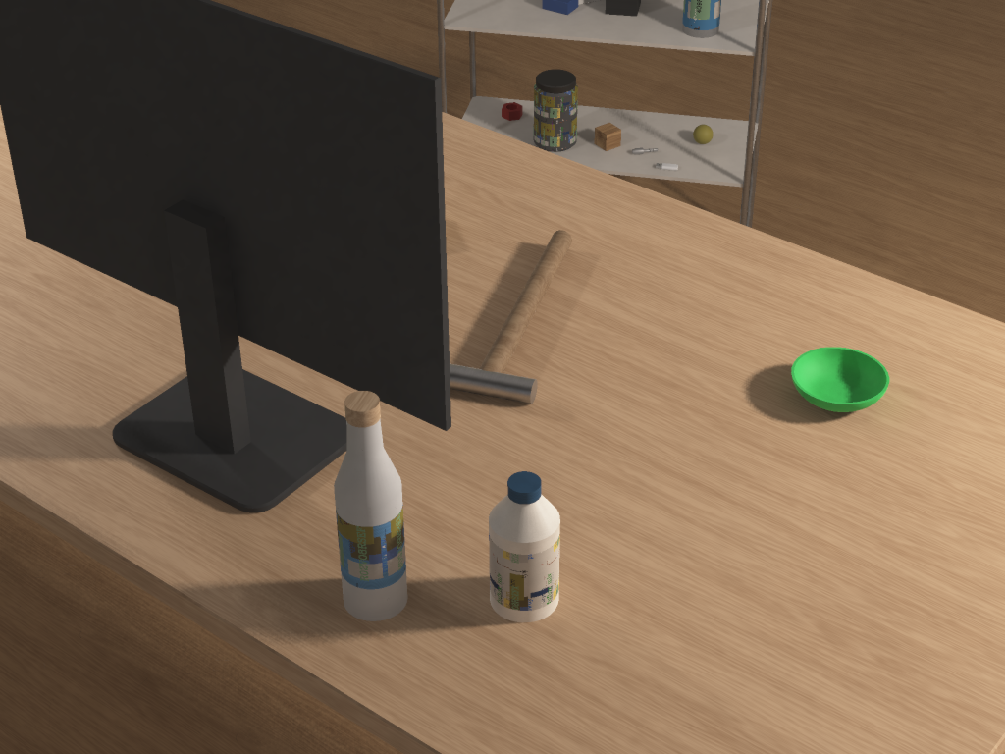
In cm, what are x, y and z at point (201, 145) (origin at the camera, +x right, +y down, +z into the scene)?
(-27.8, -21.4, 159.9)

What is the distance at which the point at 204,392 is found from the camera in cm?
175.0

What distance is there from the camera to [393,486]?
151.7 centimetres

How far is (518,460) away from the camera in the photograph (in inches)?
69.95

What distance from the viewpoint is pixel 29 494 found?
173.9 centimetres

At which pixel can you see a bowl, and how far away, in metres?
(839,378), 1.881 metres

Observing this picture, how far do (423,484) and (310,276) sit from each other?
27.0 centimetres

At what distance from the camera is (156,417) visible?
5.980ft

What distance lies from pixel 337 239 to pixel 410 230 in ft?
0.313

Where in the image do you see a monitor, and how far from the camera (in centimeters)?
(239,217), 161.7 centimeters

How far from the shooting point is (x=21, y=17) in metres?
1.672

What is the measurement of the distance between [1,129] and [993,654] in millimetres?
1503

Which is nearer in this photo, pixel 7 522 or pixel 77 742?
pixel 77 742

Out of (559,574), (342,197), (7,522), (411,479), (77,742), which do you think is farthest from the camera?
(7,522)

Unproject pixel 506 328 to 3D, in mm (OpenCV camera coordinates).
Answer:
(5, -54, 1924)

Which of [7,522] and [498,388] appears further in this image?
[7,522]

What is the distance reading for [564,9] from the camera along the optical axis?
129.68 inches

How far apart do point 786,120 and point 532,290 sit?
2.297 metres

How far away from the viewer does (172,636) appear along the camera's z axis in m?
2.750
